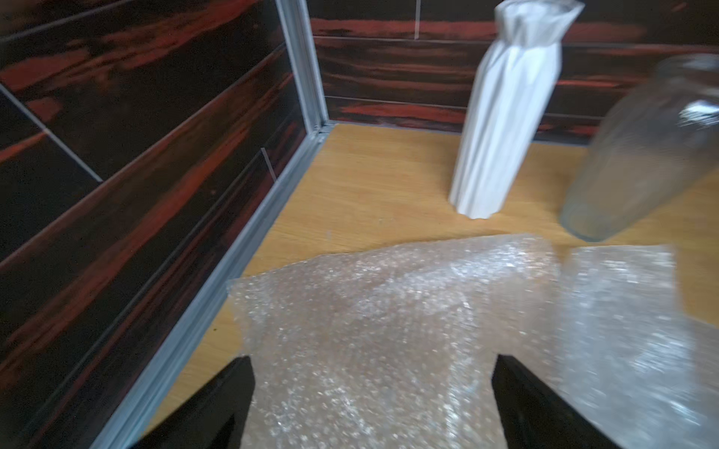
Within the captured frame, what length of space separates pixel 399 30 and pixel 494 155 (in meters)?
0.307

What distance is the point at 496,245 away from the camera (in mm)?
347

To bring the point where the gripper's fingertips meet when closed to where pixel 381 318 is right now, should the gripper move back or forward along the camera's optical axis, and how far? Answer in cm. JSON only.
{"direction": "forward", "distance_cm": 20.6}

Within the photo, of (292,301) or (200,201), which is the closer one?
(292,301)

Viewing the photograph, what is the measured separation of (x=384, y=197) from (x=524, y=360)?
278mm

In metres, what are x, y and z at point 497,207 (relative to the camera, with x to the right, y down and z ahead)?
(0.204, -0.026, 0.385)

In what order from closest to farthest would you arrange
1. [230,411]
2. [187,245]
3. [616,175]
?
[230,411] < [616,175] < [187,245]

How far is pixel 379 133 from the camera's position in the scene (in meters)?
0.555

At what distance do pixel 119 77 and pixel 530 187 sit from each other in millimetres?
565

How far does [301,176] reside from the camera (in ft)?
1.594

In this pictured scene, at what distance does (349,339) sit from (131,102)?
0.341 m

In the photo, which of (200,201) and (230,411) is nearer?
(230,411)

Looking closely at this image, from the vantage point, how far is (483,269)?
0.326 m

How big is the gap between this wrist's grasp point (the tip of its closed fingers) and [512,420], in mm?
54

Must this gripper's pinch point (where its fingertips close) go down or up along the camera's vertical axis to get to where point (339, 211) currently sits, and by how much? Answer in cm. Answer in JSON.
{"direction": "up", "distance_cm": 7.2}

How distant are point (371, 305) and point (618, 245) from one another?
35.6 cm

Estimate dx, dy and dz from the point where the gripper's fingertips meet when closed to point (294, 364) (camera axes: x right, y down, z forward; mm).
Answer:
(-77, 93, 180)

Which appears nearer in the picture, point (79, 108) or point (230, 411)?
point (230, 411)

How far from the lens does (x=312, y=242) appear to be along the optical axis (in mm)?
383

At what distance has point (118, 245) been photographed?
0.938 feet

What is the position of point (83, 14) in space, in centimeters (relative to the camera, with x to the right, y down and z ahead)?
(-25.2, -17.7, 22.6)

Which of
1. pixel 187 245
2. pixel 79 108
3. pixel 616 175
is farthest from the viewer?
pixel 187 245

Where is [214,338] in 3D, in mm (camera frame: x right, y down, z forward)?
(-183, 129, 307)

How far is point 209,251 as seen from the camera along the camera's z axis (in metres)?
0.400

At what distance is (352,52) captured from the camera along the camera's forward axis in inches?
20.15

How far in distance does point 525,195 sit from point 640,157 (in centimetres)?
15.4

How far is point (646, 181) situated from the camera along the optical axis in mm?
275
